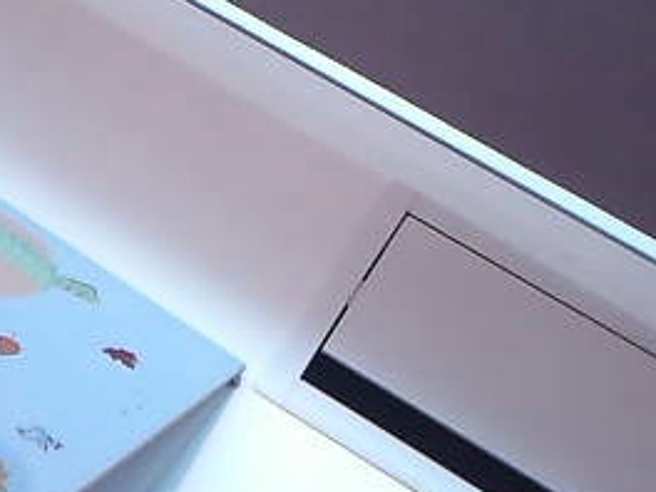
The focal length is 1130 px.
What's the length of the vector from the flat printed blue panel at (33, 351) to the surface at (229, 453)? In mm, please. 89
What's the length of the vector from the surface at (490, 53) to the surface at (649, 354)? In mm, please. 136
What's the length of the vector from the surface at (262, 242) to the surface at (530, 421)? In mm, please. 121
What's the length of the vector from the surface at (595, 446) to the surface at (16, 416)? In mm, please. 225
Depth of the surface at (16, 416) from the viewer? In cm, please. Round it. 29
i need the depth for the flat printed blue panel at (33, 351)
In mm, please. 329
